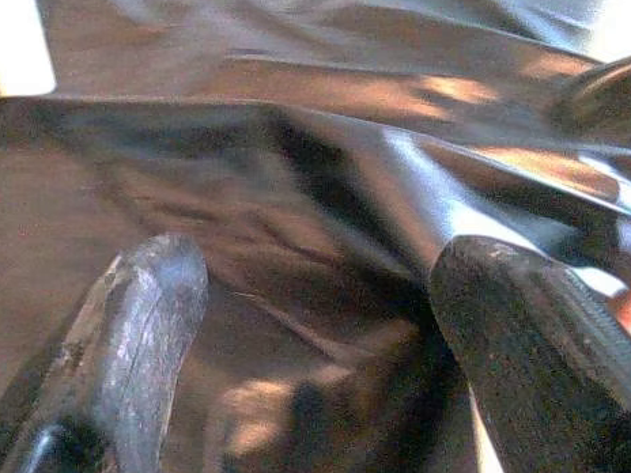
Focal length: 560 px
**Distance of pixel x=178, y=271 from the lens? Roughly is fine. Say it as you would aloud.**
eighty-six millimetres

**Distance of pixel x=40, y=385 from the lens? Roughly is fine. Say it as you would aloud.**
sixty millimetres

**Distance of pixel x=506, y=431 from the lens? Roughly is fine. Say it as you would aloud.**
eighty millimetres

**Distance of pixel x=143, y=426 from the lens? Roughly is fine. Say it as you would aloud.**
sixty-nine millimetres

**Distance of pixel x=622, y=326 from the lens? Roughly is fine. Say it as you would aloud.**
seventy-one millimetres

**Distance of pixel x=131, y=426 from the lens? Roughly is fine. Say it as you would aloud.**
sixty-five millimetres

